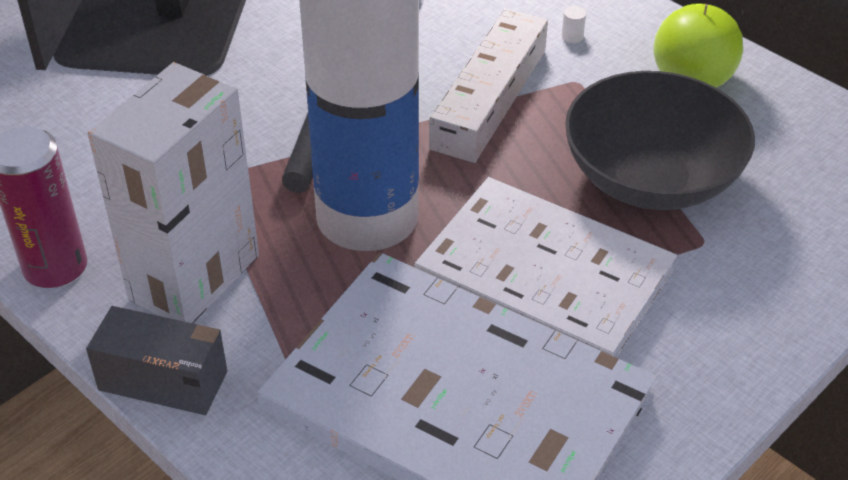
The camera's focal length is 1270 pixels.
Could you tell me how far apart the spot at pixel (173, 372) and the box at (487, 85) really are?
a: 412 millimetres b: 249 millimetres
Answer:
a
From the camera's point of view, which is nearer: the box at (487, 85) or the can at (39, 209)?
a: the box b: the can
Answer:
b
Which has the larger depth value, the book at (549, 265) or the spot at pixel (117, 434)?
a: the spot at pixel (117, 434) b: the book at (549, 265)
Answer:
a
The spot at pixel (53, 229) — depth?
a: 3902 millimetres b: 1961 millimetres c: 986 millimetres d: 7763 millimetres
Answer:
c
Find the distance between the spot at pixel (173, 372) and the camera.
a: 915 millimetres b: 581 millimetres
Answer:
a
